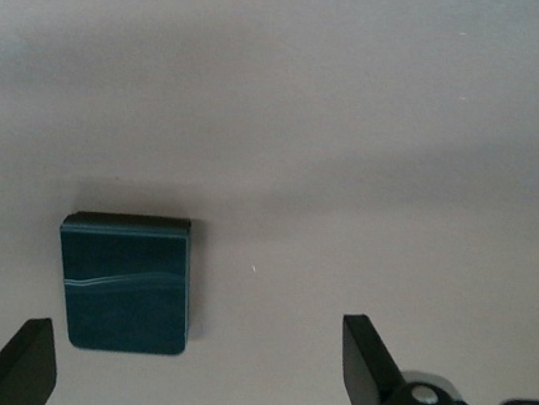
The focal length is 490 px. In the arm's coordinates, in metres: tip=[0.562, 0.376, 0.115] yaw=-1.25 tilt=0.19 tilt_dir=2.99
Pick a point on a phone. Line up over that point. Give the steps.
Phone: at (128, 285)
Spot straight below the gripper: (227, 195)
Gap right in the picture: about -0.055 m
Gap up in the picture: about -0.048 m
Picture right, in the arm's axes = (cos(yaw), sin(yaw)) = (cos(-1.25), sin(-1.25)) = (0.315, -0.949)
Picture up, in the arm's axes = (-sin(yaw), cos(yaw)) = (0.949, 0.315)
Move = gap right * picture right + gap up * picture up = -0.055 * (0.315, -0.949) + (-0.048) * (0.949, 0.315) = (-0.063, 0.037) m
Goal = tip + move = (0.562, 0.376) + (-0.063, 0.037) = (0.499, 0.413) m
Length of the move = sqrt((-0.063)^2 + 0.037^2) = 0.073 m
Lined up to begin with (within 0.02 m)? 0.073 >= 0.02, so no
